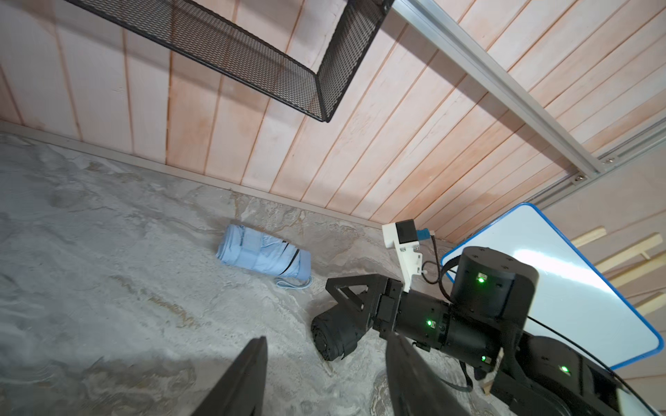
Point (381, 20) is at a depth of 184 millimetres.
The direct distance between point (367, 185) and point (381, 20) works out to 382 millimetres.
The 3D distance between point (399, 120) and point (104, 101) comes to 475 millimetres.
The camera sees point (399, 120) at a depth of 438 millimetres.
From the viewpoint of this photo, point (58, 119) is 353 millimetres away.
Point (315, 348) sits 369 millimetres from the camera.
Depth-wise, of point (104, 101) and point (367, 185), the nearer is point (104, 101).
